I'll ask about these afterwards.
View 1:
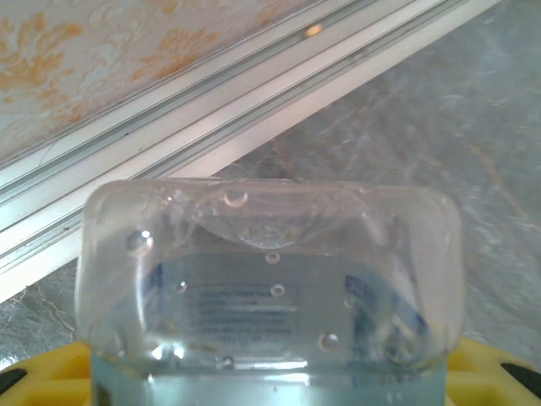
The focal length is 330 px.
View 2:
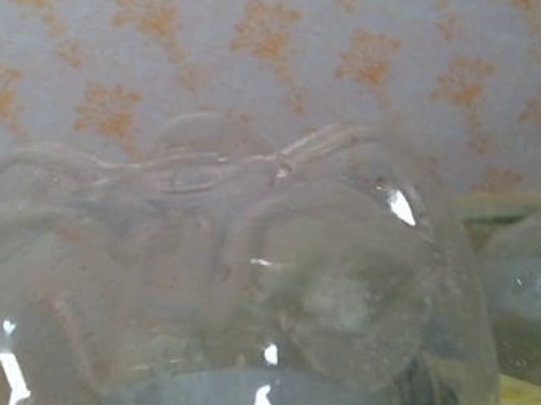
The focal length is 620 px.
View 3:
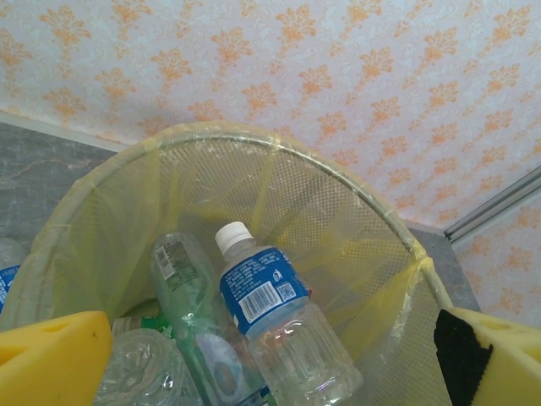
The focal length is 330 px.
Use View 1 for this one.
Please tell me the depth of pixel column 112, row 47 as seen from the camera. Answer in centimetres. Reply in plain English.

It's about 15.6 centimetres away.

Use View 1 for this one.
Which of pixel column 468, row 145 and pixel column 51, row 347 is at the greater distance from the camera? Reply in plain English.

Pixel column 468, row 145 is more distant.

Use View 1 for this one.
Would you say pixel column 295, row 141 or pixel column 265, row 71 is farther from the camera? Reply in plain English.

Pixel column 265, row 71.

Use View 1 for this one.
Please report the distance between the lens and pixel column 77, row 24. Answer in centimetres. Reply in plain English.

The depth is 13.0 centimetres.

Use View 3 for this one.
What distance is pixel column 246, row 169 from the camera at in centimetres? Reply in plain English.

Around 27.4 centimetres.

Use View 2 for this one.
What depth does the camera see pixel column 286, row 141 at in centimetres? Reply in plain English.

Close to 54.6 centimetres.

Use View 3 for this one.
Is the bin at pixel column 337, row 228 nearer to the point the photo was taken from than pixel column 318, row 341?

no

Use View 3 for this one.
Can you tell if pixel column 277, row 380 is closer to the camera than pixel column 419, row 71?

yes

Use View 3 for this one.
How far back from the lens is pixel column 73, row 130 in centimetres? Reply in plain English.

It's 55.6 centimetres away.

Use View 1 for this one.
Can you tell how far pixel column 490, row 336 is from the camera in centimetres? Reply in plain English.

20.6 centimetres.

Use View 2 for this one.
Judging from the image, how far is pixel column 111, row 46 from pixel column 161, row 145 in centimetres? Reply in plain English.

About 9.5 centimetres, straight-line.

